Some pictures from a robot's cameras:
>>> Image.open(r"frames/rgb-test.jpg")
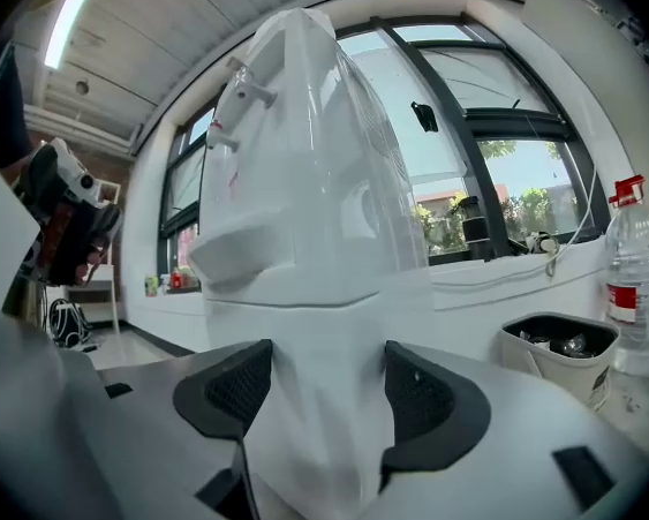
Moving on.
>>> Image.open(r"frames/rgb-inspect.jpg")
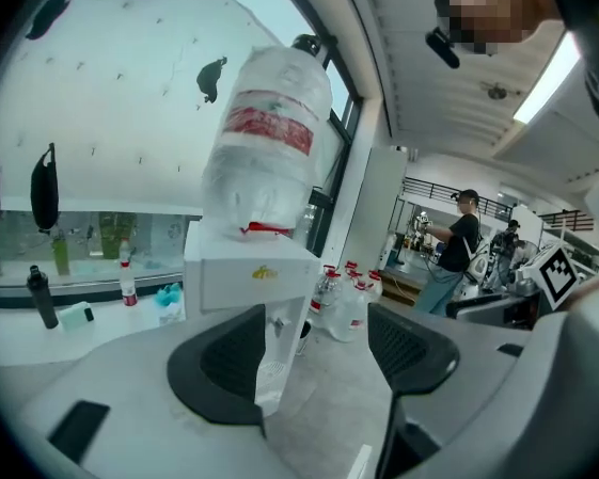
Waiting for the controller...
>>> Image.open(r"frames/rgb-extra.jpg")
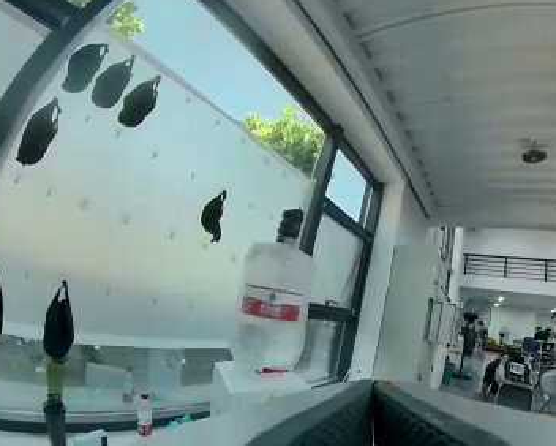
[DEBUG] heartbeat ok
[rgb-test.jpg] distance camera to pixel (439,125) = 25.9 inches
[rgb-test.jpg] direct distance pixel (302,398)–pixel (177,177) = 93.6 inches
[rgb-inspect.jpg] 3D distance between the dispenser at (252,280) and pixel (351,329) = 44.6 inches
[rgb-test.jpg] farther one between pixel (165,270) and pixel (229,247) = Pixel (165,270)
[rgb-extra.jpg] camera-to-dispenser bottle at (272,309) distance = 30.2 inches
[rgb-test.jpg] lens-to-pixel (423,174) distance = 27.5 inches
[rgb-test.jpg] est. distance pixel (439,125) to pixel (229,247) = 42.6 inches
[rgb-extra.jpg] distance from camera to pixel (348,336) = 83.0 inches
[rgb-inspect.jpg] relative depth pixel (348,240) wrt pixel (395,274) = -27.4 inches
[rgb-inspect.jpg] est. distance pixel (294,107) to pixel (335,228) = 65.7 inches
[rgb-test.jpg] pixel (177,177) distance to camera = 59.1 inches
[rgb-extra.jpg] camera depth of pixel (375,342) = 74.4 inches
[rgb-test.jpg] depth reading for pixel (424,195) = 28.4 inches
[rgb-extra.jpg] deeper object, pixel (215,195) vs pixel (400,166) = Pixel (400,166)
